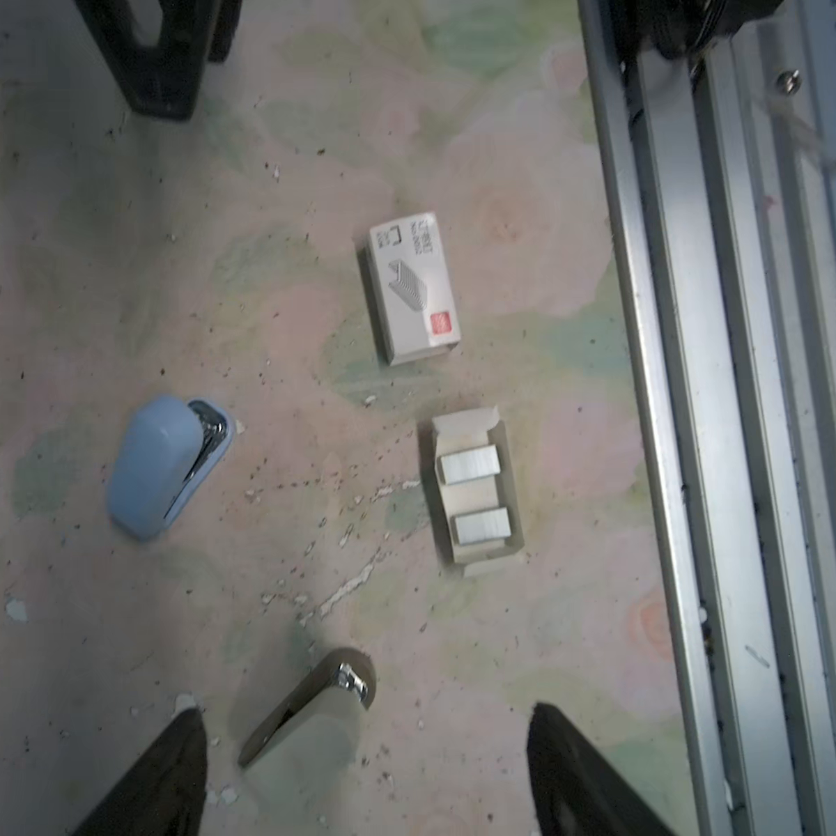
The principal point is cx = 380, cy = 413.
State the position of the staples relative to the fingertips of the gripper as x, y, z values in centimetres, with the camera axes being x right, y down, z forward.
4.8, -4.8, 11.7
